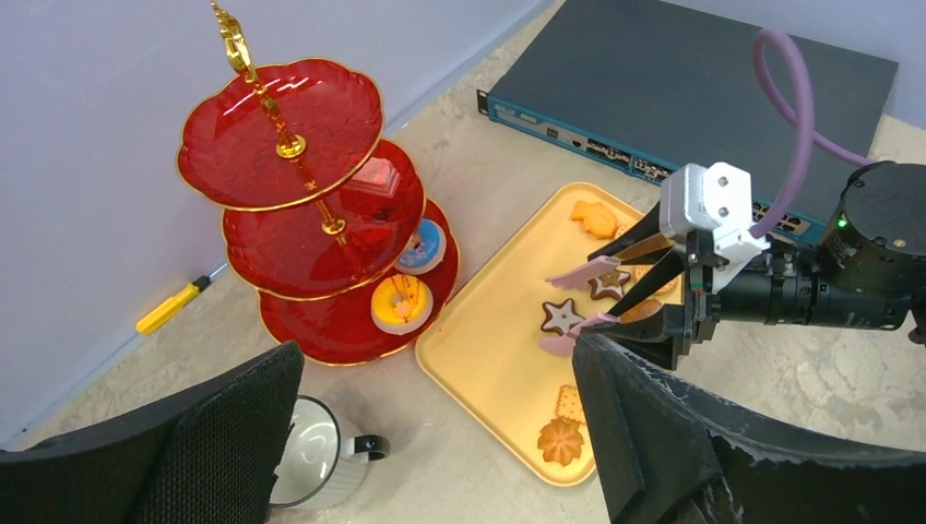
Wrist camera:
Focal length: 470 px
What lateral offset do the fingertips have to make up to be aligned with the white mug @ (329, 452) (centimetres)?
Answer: It comes to 10.9 centimetres left.
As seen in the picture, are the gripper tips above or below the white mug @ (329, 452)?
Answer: The gripper tips appear above the white mug @ (329, 452) in the picture.
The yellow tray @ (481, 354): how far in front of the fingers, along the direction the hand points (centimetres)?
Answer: Around 19.0 centimetres forward.
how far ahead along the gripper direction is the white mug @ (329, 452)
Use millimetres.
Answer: It's 66 millimetres.
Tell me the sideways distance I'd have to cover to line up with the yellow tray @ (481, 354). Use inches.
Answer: Maybe 0.8 inches right.
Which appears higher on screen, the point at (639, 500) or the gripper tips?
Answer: In the image, the gripper tips appear higher than the point at (639, 500).
